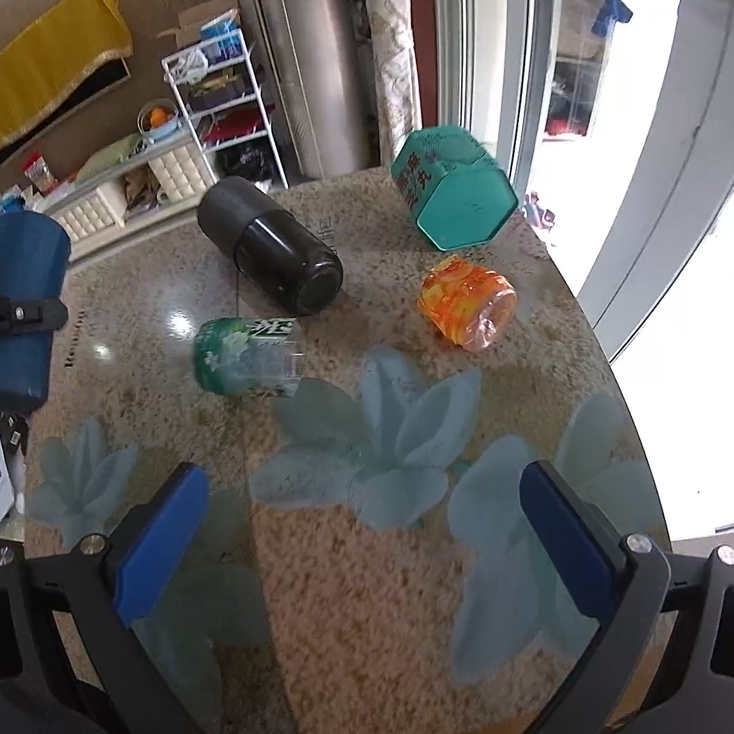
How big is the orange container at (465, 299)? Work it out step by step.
Real size: about 5.8 cm
Opposite edges: (444, 334), (486, 269)
Apparent size = sqrt((486 - 444)^2 + (334 - 269)^2) = 77 px
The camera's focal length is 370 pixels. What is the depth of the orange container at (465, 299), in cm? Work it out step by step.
Distance = focal length * real size / apparent size = 370 * 5.8 / 77 = 27.9 cm
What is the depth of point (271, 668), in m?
0.197
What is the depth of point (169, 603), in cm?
22.5
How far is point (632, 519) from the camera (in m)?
0.217
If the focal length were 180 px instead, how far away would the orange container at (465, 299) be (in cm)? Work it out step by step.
Distance = focal length * real size / apparent size = 180 * 5.8 / 77 = 13.6 cm
